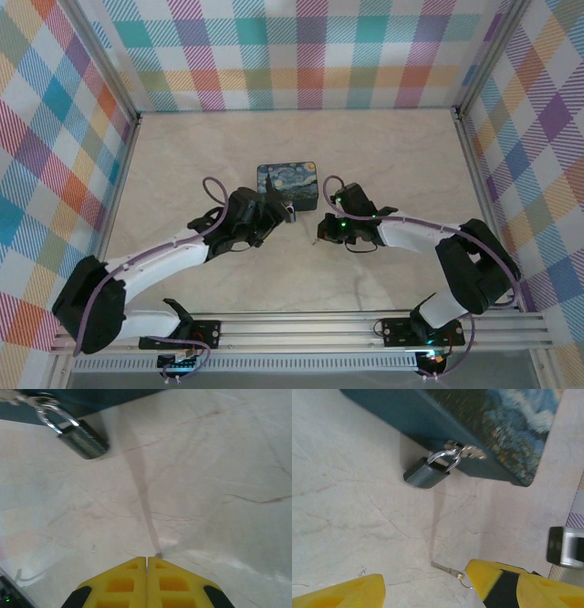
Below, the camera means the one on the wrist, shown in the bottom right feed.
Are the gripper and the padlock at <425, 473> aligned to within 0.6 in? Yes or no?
no

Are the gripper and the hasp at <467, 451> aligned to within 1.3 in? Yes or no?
no

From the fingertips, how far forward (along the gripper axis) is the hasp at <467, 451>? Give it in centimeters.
That'd be 8.4 cm.

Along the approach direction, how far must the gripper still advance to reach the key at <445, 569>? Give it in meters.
I'd say 0.122 m.

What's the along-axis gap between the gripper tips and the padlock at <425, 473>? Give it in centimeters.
Estimated 9.4 cm.

